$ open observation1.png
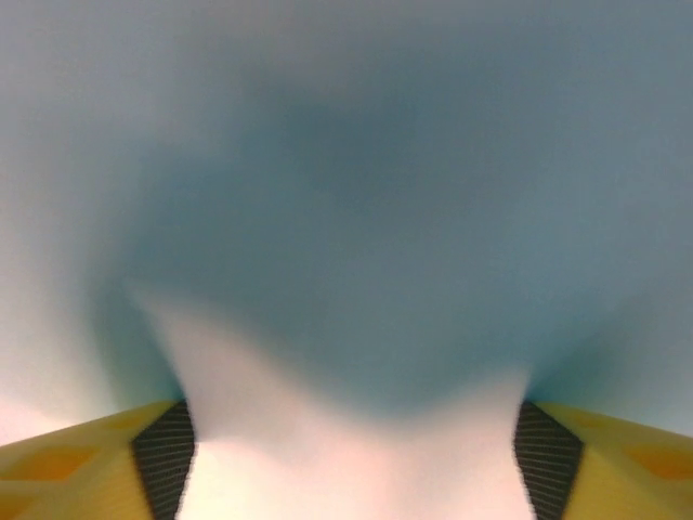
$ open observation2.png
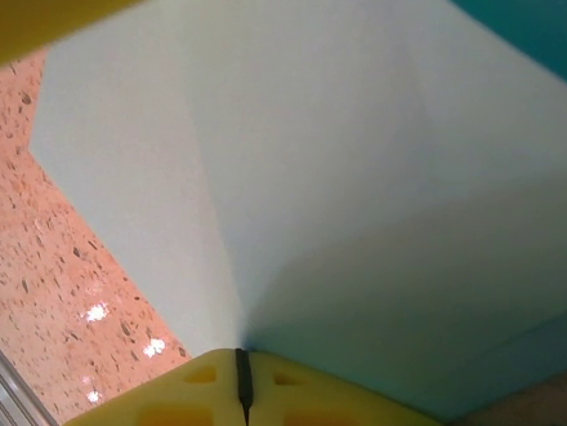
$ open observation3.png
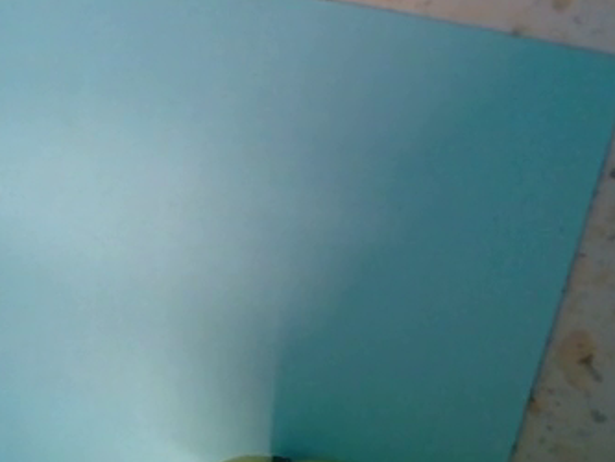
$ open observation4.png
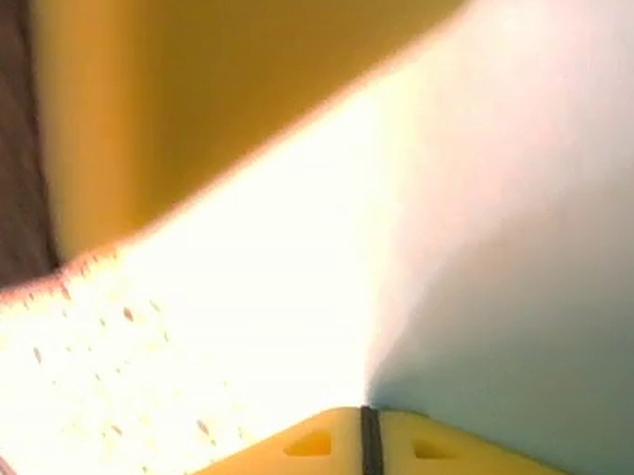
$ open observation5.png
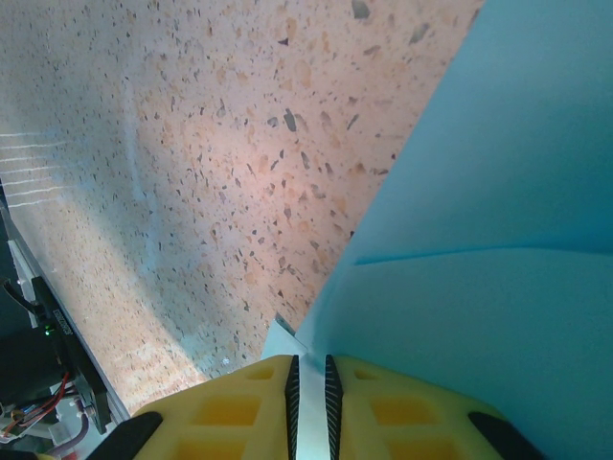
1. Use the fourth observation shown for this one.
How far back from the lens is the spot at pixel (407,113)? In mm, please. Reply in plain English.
I'd say 73 mm.
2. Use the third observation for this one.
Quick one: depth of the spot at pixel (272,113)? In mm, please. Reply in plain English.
It's about 76 mm away.
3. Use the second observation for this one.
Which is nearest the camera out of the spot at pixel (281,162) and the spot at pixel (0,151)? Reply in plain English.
That's the spot at pixel (281,162).
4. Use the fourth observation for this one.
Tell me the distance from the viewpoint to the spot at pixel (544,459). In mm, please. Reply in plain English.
The camera is 79 mm from the spot at pixel (544,459).
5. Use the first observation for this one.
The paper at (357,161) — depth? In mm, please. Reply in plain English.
Roughly 68 mm from the viewpoint.
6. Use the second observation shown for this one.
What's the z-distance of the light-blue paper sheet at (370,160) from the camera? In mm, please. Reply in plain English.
Roughly 63 mm.
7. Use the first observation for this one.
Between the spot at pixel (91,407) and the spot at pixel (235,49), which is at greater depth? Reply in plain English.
The spot at pixel (91,407) is farther.
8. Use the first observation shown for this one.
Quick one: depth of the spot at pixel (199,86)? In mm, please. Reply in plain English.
The camera is 64 mm from the spot at pixel (199,86).
